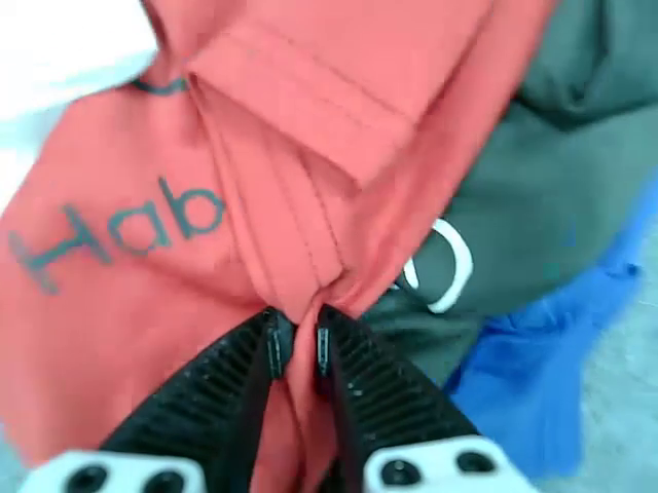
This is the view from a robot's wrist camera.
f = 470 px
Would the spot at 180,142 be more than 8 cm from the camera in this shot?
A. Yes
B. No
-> A
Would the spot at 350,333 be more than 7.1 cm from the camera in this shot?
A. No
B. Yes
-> B
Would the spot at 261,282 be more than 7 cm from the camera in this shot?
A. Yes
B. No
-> A
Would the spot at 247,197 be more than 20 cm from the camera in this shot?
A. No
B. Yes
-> A
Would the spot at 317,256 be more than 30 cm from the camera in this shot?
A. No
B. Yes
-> A
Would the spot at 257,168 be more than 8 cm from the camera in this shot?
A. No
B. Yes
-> B
